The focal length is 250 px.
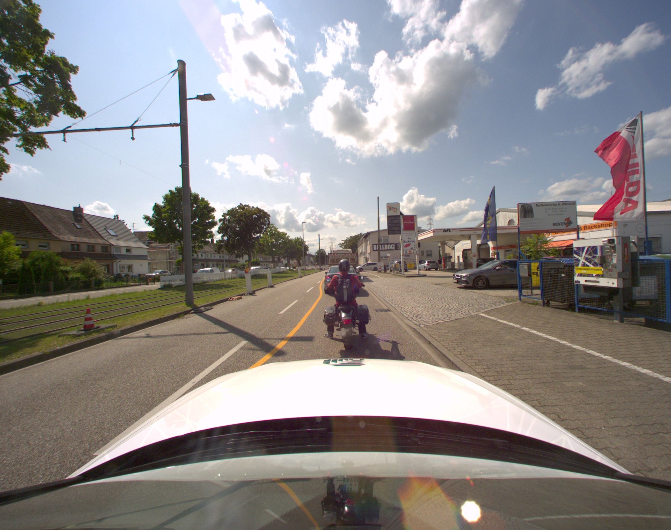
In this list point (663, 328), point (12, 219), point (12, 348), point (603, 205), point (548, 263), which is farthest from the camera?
point (12, 219)

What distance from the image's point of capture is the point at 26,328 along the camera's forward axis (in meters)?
7.43

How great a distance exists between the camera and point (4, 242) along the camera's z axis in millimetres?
21128

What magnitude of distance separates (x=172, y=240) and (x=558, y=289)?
27.4 m

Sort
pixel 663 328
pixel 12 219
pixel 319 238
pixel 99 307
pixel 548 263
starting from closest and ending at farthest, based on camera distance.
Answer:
pixel 663 328 < pixel 548 263 < pixel 99 307 < pixel 12 219 < pixel 319 238

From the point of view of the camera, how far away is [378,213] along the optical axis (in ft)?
121

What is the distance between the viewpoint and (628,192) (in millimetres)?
8403

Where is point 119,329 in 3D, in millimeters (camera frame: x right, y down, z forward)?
(-5678, 1669, 6463)

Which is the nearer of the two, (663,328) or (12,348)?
(663,328)

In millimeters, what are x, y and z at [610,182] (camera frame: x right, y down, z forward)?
(8791, -2601, 8178)

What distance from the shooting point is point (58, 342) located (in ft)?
17.8

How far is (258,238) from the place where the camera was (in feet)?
149

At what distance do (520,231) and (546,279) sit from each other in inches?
70.7

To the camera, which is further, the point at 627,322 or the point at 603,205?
the point at 603,205

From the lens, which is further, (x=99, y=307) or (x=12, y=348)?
(x=99, y=307)

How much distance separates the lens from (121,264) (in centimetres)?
3797

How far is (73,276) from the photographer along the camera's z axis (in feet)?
73.8

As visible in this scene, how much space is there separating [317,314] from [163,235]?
2173cm

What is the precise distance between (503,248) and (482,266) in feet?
85.4

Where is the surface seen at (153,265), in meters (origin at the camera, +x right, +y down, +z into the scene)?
(-35.93, 0.46, 48.23)

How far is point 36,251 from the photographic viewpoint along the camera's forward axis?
27458mm

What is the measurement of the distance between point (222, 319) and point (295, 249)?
67.7 metres

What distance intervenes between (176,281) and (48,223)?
913 inches
